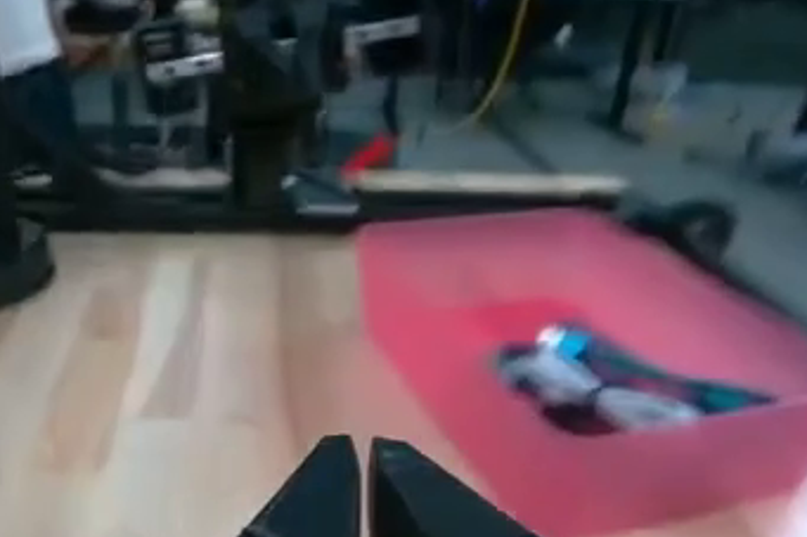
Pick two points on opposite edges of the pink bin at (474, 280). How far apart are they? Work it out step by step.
Physical size ≈ 27.7 cm
Opposite edges: (357, 242), (776, 496)
Apparent size = sqrt((776 - 357)^2 + (496 - 242)^2) = 490 px
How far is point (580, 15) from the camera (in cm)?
460.4
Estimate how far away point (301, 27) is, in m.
0.476
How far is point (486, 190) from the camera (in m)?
0.769
